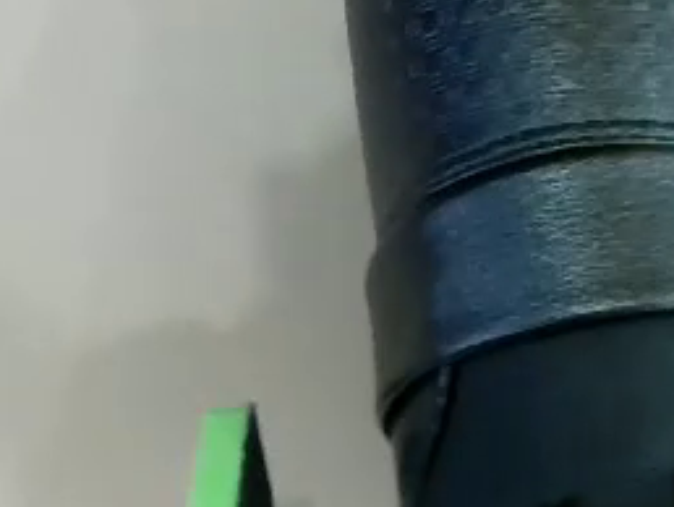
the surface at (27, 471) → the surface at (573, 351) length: 0.148 m.
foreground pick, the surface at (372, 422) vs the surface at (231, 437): The surface at (231, 437).
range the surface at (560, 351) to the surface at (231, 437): 0.049 m.
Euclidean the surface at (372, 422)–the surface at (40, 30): 0.111 m.
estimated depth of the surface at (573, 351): 0.113 m.
